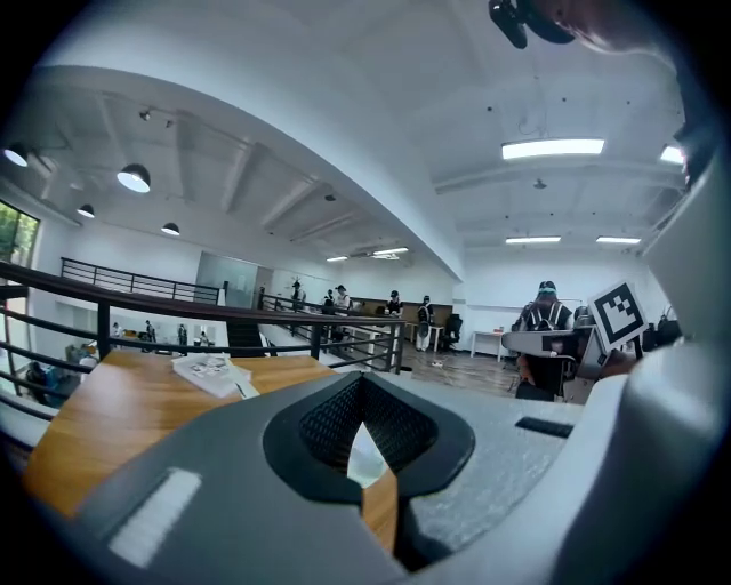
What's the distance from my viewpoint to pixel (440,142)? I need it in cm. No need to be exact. 199 centimetres
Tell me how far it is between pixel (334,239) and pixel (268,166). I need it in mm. 3423 millimetres
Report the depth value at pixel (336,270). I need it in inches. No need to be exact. 296 inches
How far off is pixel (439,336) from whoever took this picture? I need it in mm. 5033 millimetres
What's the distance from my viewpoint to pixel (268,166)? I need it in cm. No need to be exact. 290 centimetres
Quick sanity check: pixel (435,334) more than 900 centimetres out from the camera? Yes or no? no
